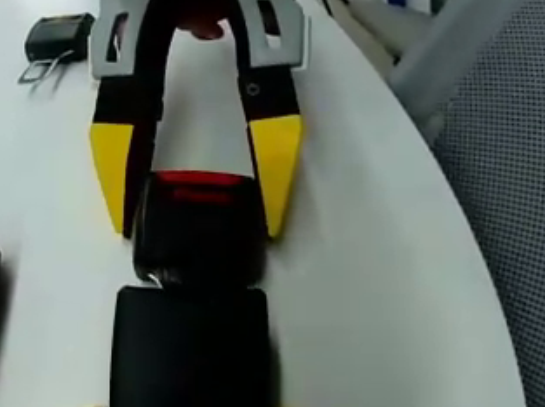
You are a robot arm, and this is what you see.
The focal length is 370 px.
Prompt: Can you tell how far the point at column 58, row 294 is from the camera?
A) 26 cm
B) 13 cm
C) 53 cm
Response: B) 13 cm

Prompt: Calculate the distance from the point at column 340, row 268 to the point at column 79, row 393.
A) 22 cm
B) 12 cm
C) 7 cm
Response: B) 12 cm

Prompt: So how far away from us is the point at column 439, row 315 in this picture?
A) 3 cm
B) 7 cm
C) 2 cm
D) 16 cm
Response: D) 16 cm

Prompt: Does the point at column 286, row 258 sit beyond the 30 cm mark from the camera?
A) Yes
B) No
Response: B) No

Prompt: Give me the depth of the point at column 18, row 207.
A) 7 cm
B) 15 cm
Response: B) 15 cm

Prompt: The point at column 58, row 294 from the point at column 439, row 315, distance?
A) 28 cm
B) 45 cm
C) 11 cm
D) 17 cm
Response: D) 17 cm

Prompt: Find the distance between the point at column 296, row 256 and the camera.
A) 31 cm
B) 16 cm
Response: B) 16 cm

Prompt: Work out how far the point at column 340, row 268 is from the camera's viewpoint.
A) 16 cm
B) 26 cm
Response: A) 16 cm

